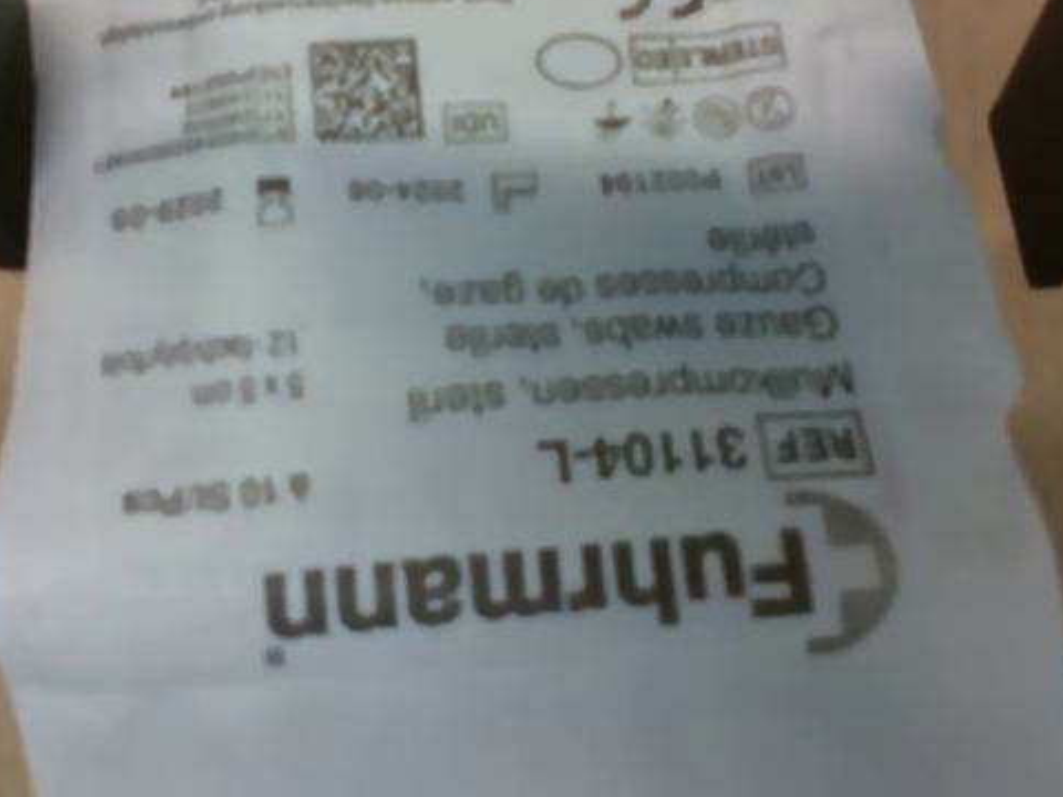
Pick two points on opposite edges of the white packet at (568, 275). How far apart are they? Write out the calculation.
True size ≈ 6.9 cm
Opposite edges: (29, 275), (986, 275)
Size in pixels = 986 - 29 = 957 px
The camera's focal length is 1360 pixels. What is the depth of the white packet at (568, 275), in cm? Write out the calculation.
Depth = focal length * true size / size in pixels = 1360 * 6.9 / 957 = 9.8 cm
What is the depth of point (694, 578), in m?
0.088
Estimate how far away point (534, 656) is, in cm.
8.6
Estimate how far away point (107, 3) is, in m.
0.106
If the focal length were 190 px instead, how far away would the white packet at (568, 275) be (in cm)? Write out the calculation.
Depth = focal length * true size / size in pixels = 190 * 6.9 / 957 = 1.4 cm
